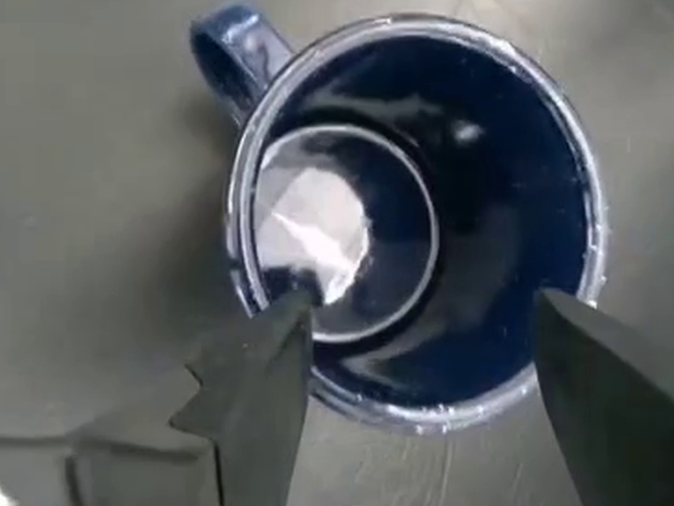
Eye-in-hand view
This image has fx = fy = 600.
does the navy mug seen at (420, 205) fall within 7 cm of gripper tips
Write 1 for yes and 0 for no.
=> 0
